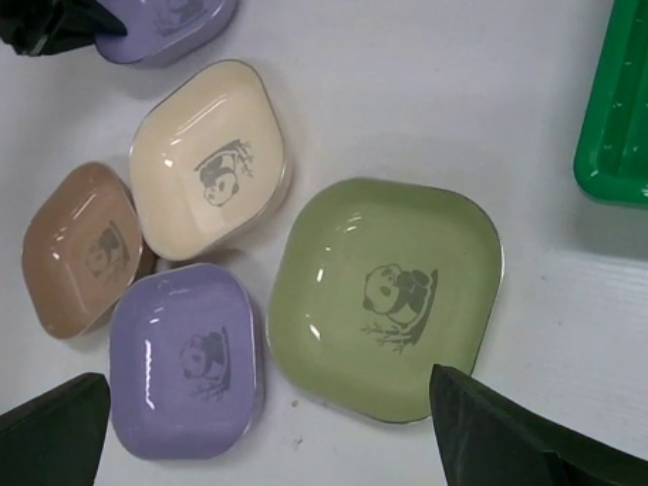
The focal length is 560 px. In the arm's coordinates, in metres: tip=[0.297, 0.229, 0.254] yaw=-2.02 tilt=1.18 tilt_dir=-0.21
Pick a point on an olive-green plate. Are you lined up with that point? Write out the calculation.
Olive-green plate: pixel (385, 300)
Going straight down, the gripper lands at: (473, 417)
Offset right in the image ≈ -0.049 m
Offset up in the image ≈ 0.079 m
Image right, in the arm's axes = (cos(yaw), sin(yaw)) = (cos(-2.02), sin(-2.02)) = (-0.434, -0.901)
Image up, in the arm's axes = (-sin(yaw), cos(yaw)) = (0.901, -0.434)
Move = offset right × image right + offset up × image up = -0.049 × (-0.434, -0.901) + 0.079 × (0.901, -0.434) = (0.092, 0.010) m
Goal = tip + move = (0.297, 0.229) + (0.092, 0.010) = (0.389, 0.239) m
Length of the move = √(0.092² + 0.010²) = 0.093 m
Lined up (within 0.02 m)? 0.093 ≥ 0.02, so no
